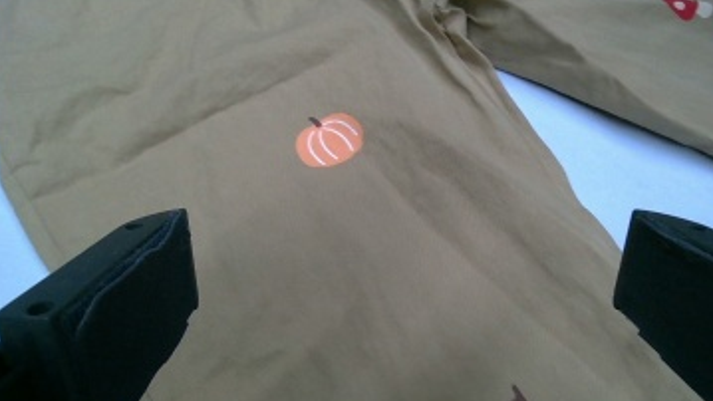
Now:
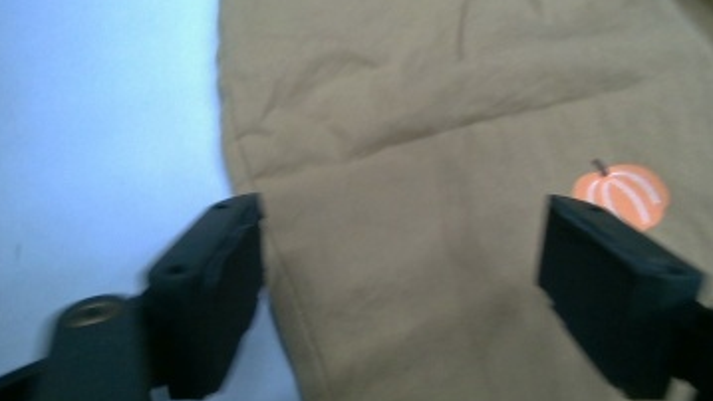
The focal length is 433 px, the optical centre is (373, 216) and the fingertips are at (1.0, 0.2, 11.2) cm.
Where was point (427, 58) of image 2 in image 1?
[167, 77]
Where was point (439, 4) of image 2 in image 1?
[175, 36]
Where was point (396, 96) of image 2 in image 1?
[143, 110]
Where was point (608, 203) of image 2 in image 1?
[323, 145]
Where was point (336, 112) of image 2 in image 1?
[99, 134]
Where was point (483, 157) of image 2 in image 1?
[222, 137]
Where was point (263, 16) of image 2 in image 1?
[22, 75]
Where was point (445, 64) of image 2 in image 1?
[179, 77]
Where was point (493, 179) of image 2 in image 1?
[231, 150]
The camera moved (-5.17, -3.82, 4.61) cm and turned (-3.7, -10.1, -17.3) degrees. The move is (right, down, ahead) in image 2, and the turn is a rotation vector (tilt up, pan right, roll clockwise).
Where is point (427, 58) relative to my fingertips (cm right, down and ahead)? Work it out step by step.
Match in image 1: (167, 77)
Lens distortion: small
With the camera's turn undone = (167, 77) rotated by (3.7, 10.1, 17.3) degrees = (301, 12)
Parallax in x = 301 - 427 = -126 px
Pixels from centre = 301 - 373 = -72 px
Depth = (focal length * move right - pixels from centre * move ahead) / parallax = (433 * (-5.17) - (-72) * 4.61) / (-126) = (-2238.61 - (-331.92)) / (-126) = -1906.69 / (-126) = 15.1 cm
Right of the camera = (x - centre x) * depth / focal length = (427 - 373) * 15.1 / 433 = 1.9 cm
Down from the camera = (y - centre y) * depth / focal length = (58 - 216) * 15.1 / 433 = -5.5 cm
Offset = (right, down, depth) - fingertips = (1.9, -5.5, 15.1) - (1.0, 0.2, 11.2) = (0.9, -5.7, 3.9) cm
Between the fingers? no
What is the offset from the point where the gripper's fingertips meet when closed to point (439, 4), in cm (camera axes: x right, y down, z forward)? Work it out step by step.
Match in image 1: (175, 36)
Lens distortion: small
With the camera's turn undone = (175, 36) rotated by (3.7, 10.1, 17.3) degrees = (319, -26)
Parallax in x = 319 - 439 = -120 px
Pixels from centre = 319 - 373 = -54 px
Depth = (focal length * move right - pixels from centre * move ahead) / parallax = (433 * (-5.17) - (-54) * 4.61) / (-120) = (-2238.61 - (-248.94)) / (-120) = -1989.67 / (-120) = 16.6 cm
Right of the camera = (x - centre x) * depth / focal length = (439 - 373) * 16.6 / 433 = 2.5 cm
Down from the camera = (y - centre y) * depth / focal length = (4 - 216) * 16.6 / 433 = -8.1 cm
Offset = (right, down, depth) - fingertips = (2.5, -8.1, 16.6) - (1.0, 0.2, 11.2) = (1.5, -8.3, 5.4) cm
Between the fingers? no
